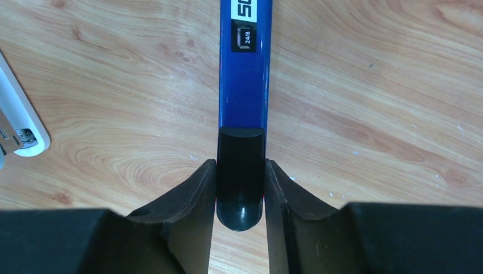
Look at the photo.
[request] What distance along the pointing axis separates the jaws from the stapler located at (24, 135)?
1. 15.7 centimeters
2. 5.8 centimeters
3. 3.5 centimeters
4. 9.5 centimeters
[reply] 3. 3.5 centimeters
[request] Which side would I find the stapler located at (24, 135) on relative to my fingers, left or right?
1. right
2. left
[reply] 2. left
